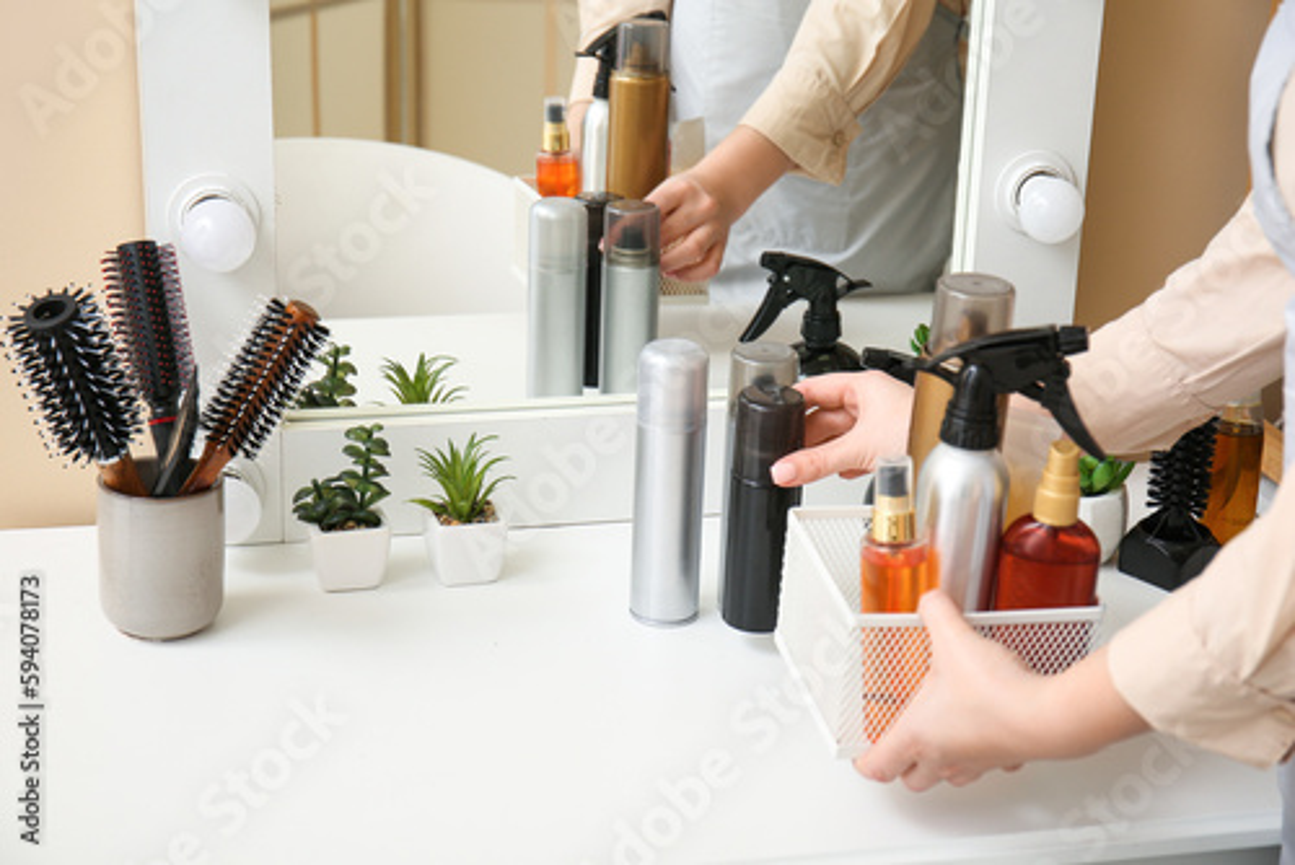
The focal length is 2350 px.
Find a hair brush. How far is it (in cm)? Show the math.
Position in the image: (151, 330)
Edge pixels: (135, 242), (167, 451)
Size in the image = √((167 - 135)² + (451 - 242)²) = 211 px
Physical size ≈ 15.2 cm
Distance from the camera = focal length · physical size / size in the image = 2350 · 15.2 / 211 = 169.3 cm
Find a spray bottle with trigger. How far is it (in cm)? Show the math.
Position in the image: (975, 446)
Edge pixels: (941, 586), (1026, 330)
Size in the image = √((1026 - 941)² + (586 - 330)²) = 270 px
Physical size ≈ 17.6 cm
Distance from the camera = focal length · physical size / size in the image = 2350 · 17.6 / 270 = 153.2 cm
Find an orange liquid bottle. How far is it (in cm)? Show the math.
Position in the image: (892, 596)
Edge pixels: (876, 739), (897, 457)
Size in the image = √((897 - 876)² + (739 - 457)²) = 283 px
Physical size ≈ 18.9 cm
Distance from the camera = focal length · physical size / size in the image = 2350 · 18.9 / 283 = 156.9 cm
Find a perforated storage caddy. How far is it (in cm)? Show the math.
Position in the image: (881, 643)
Edge pixels: (778, 615), (1086, 653)
Size in the image = √((1086 - 778)² + (653 - 615)²) = 310 px
Physical size ≈ 20.9 cm
Distance from the camera = focal length · physical size / size in the image = 2350 · 20.9 / 310 = 158.4 cm
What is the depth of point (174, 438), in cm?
170.2
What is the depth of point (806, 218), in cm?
193.6
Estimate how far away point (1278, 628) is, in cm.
136.4
